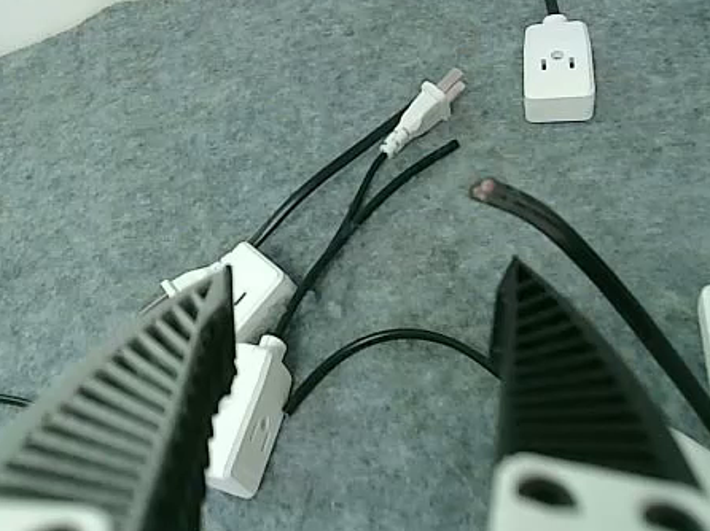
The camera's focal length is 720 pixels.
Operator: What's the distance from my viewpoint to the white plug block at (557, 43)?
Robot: 0.335 m
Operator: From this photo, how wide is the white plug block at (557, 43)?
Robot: 0.029 m
